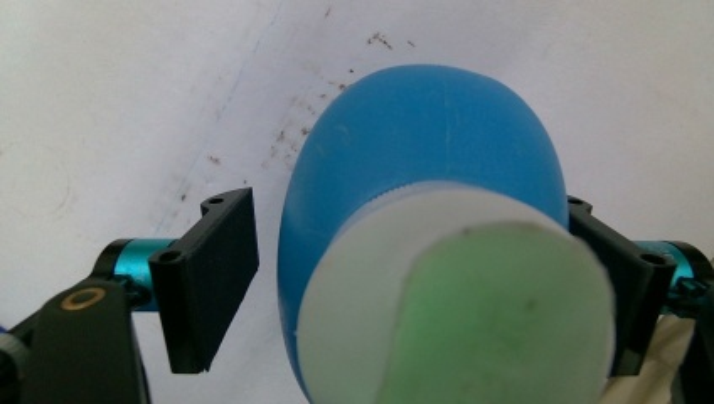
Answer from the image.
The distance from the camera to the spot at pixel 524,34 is 8.1 inches.
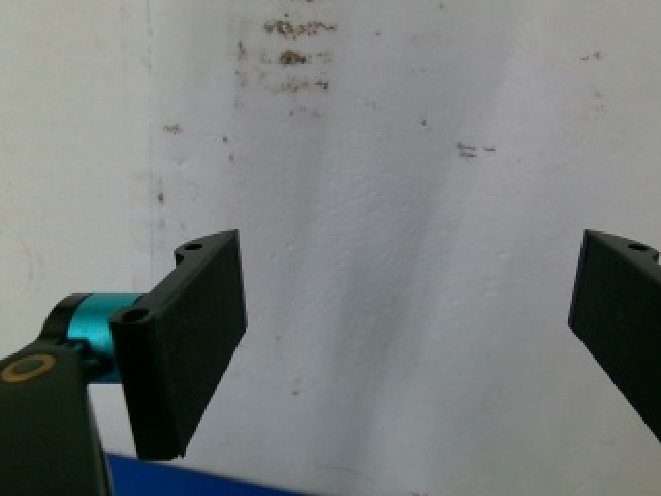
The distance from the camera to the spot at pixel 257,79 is 7.5 inches.
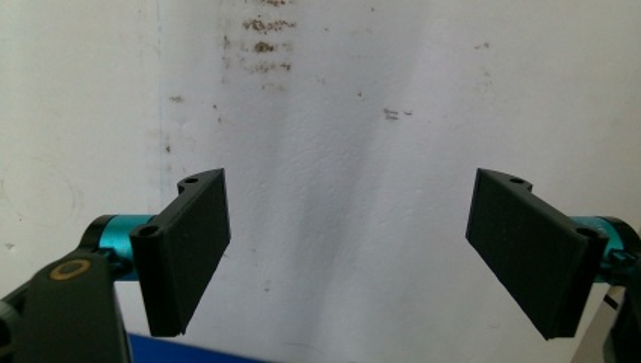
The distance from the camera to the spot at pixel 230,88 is 7.5 inches.
